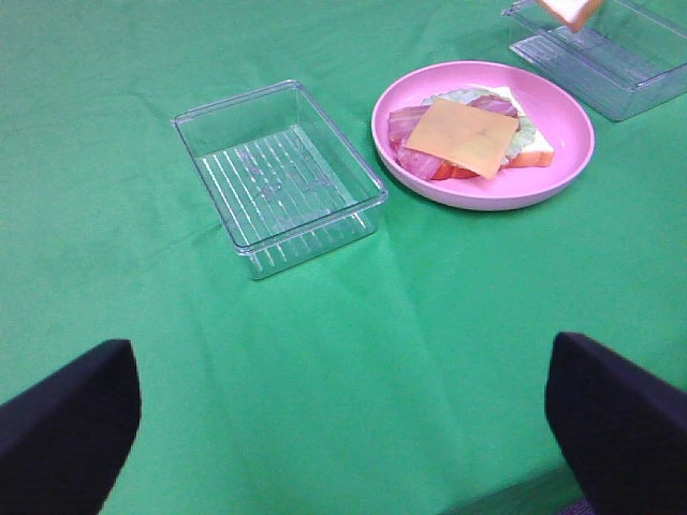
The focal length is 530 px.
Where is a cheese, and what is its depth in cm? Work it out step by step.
Position in the image: (464, 134)
Edges: (422, 117), (506, 150)
Size in pixels = sqrt((506 - 422)^2 + (150 - 117)^2) = 90 px
Real size ≈ 8.6 cm
Distance = focal length * real size / size in pixels = 530 * 8.6 / 90 = 50.6 cm
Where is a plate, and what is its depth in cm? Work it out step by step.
Position in the image: (554, 112)
Edges: (373, 135), (594, 135)
Size in pixels = 594 - 373 = 221 px
Real size ≈ 20.9 cm
Distance = focal length * real size / size in pixels = 530 * 20.9 / 221 = 50.1 cm
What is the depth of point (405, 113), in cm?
53.5
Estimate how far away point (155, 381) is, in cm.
38.4
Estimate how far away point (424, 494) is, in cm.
33.1
